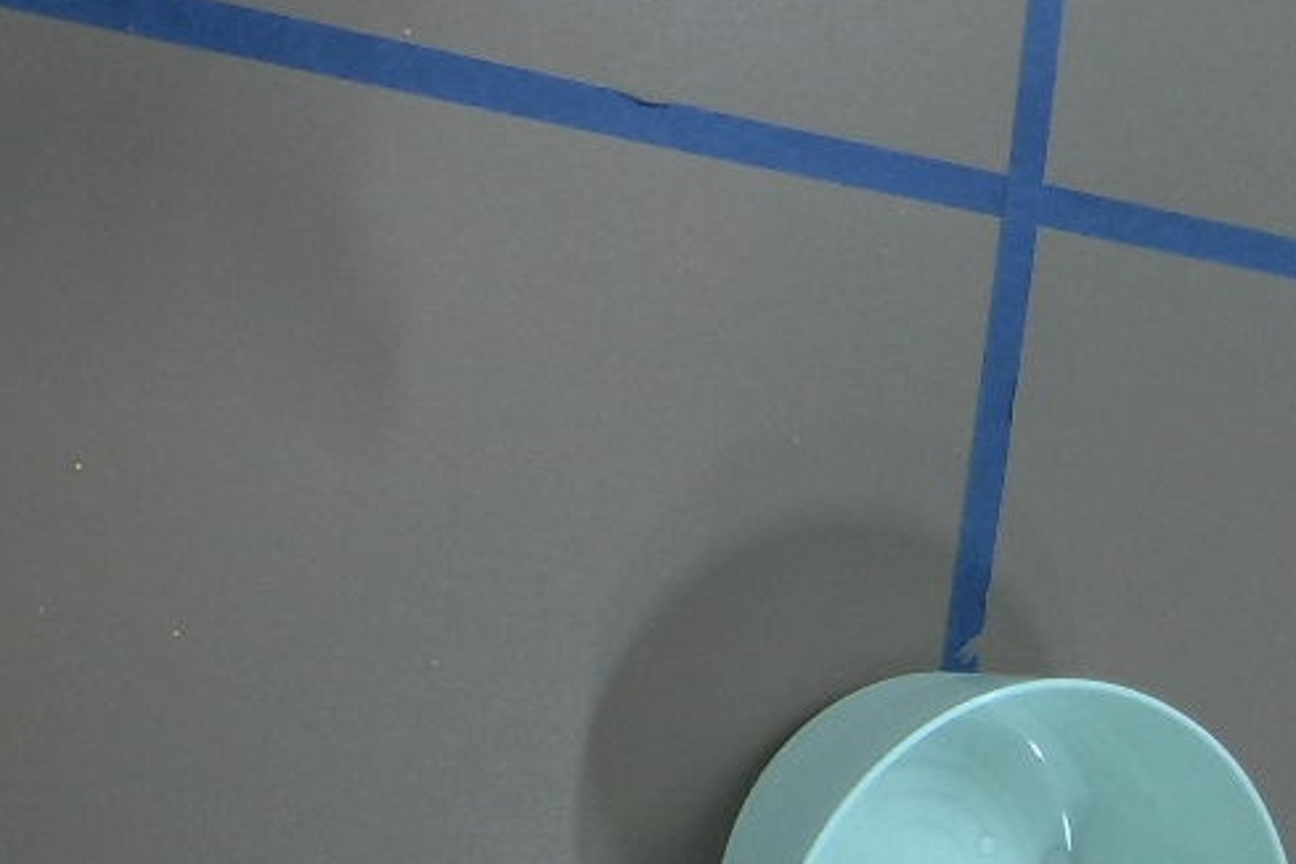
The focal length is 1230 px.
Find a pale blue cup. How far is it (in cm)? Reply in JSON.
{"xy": [944, 793], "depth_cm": 27.3}
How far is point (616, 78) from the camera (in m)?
0.26
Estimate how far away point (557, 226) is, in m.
0.26
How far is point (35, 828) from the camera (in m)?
0.23
